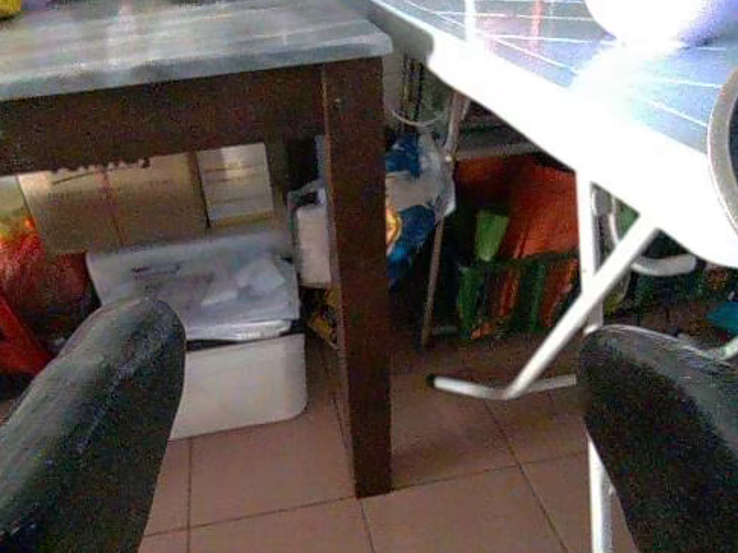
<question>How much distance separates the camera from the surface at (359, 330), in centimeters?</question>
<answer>79.5 centimeters</answer>
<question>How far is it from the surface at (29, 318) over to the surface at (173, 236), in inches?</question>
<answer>12.6 inches</answer>
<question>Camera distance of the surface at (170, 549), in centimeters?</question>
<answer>90.5 centimeters</answer>
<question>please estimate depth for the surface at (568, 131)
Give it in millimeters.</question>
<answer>393 millimeters</answer>
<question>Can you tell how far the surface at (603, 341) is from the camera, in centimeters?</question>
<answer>9.9 centimeters</answer>
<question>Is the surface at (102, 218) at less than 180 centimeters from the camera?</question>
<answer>yes</answer>
